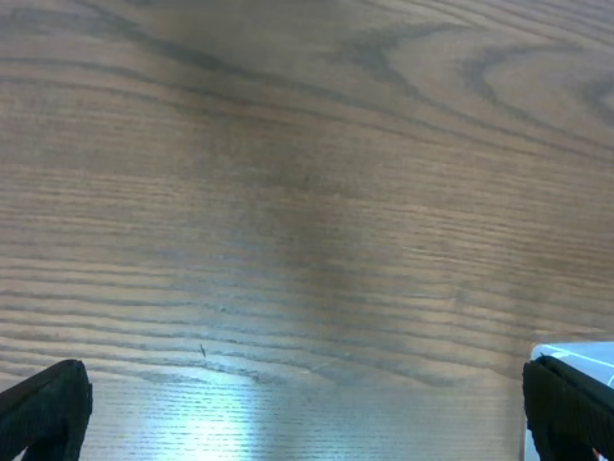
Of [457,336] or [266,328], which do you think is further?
[457,336]

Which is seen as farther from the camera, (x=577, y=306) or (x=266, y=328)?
(x=577, y=306)

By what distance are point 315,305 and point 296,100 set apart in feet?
0.504

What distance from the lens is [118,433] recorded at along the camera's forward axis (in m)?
0.293

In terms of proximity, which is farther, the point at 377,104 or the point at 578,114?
the point at 578,114

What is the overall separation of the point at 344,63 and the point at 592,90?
0.723ft

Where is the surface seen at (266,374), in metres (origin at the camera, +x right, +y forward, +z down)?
(-0.029, 0.307, 0.106)

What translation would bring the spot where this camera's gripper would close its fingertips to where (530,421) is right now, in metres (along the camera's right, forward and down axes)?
(0.042, -0.013, 0.005)

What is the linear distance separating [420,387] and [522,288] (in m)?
0.118

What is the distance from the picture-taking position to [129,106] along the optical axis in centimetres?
29.4

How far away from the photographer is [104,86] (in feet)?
0.956

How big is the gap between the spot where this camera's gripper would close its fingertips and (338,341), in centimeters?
22.6

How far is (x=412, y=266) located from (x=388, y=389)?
9.8cm

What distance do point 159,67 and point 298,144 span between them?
111mm

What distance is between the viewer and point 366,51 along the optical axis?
318 millimetres

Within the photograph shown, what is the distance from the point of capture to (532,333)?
1.108 ft

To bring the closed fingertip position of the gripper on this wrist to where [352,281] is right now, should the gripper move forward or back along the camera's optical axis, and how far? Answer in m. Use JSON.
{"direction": "forward", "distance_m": 0.221}

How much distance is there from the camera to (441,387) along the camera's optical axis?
32.7cm

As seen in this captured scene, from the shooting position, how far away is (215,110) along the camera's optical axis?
30.2 cm

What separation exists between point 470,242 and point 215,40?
0.813 ft

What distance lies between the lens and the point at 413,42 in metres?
0.323

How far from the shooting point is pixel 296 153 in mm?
310

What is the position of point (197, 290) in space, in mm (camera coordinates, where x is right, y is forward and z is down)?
(-78, 300, 43)

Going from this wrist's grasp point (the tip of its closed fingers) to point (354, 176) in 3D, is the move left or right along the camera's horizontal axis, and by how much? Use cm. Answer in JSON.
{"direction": "right", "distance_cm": 3.4}

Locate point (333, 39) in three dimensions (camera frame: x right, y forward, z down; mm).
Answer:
(20, 314, -145)
